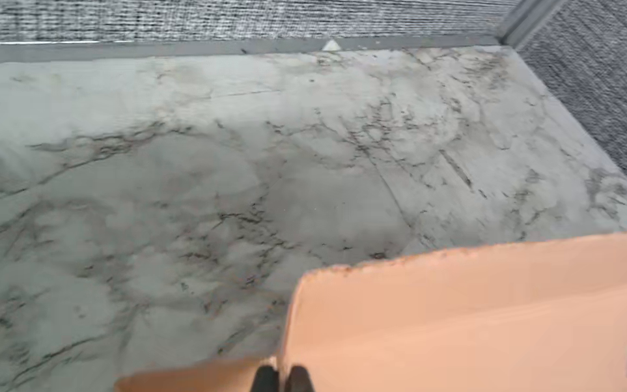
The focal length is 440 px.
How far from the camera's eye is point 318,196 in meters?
0.32

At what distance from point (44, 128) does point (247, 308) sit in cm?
15.6

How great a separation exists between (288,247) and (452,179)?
189mm

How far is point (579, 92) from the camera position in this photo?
65.3cm

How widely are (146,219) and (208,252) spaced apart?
0.04 m

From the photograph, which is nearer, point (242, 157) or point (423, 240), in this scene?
point (242, 157)

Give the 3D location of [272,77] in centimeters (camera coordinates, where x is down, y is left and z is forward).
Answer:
(-9.6, 3.5, 36.6)

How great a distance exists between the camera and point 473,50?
0.58 meters

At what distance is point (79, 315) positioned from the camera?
211 mm

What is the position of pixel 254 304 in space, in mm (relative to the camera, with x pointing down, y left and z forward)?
(57, 35, 258)

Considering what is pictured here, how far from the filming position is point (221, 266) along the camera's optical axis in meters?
0.26

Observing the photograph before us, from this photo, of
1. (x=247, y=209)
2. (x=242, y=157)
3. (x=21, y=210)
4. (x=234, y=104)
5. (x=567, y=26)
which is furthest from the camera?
(x=567, y=26)

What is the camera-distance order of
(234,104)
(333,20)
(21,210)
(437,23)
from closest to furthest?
(21,210) < (234,104) < (333,20) < (437,23)

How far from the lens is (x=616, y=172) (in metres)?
0.57

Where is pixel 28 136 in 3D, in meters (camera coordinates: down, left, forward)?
(-0.032, 0.166, 0.240)

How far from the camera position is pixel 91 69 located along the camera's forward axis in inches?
11.15

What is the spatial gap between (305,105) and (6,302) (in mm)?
248

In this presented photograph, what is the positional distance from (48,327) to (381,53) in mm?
387

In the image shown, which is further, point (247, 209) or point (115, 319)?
point (247, 209)

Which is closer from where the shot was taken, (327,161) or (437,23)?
(327,161)

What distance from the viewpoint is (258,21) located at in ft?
1.31

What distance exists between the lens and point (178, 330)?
230 mm

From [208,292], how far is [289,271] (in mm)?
55
